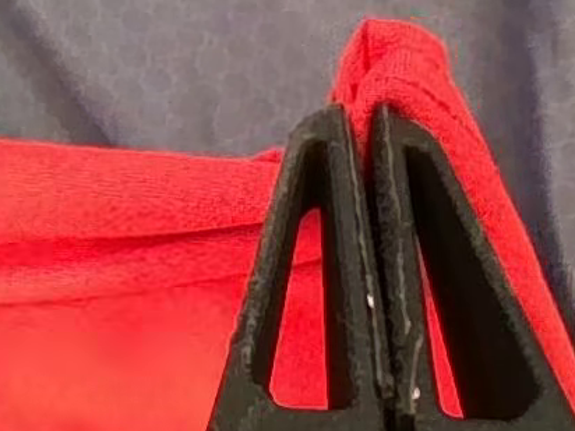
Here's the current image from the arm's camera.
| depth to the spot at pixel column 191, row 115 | 209 mm |
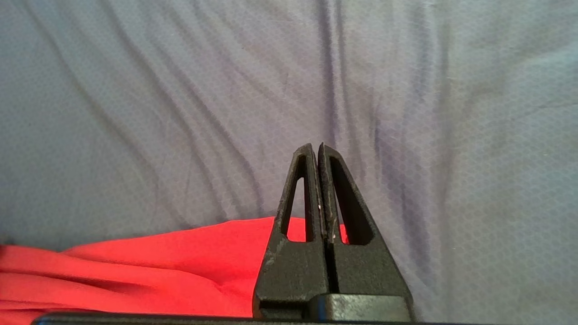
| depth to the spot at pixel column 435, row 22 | 327 mm |
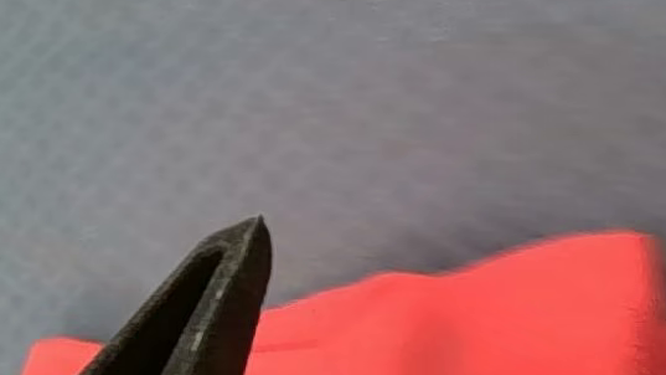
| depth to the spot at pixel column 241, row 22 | 192 mm |
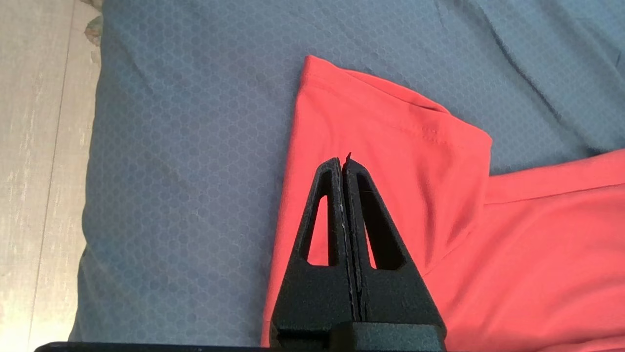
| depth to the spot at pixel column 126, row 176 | 210 mm |
